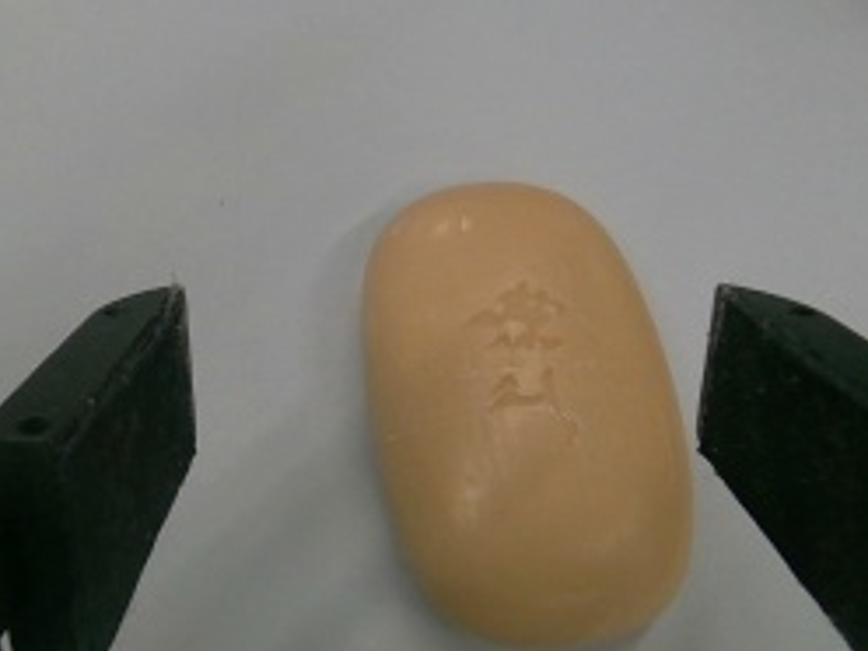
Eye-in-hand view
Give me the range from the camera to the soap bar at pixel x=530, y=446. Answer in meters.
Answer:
0.129 meters
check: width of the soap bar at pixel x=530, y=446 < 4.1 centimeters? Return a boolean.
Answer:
false
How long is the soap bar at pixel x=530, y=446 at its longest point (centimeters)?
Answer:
8.8 centimeters
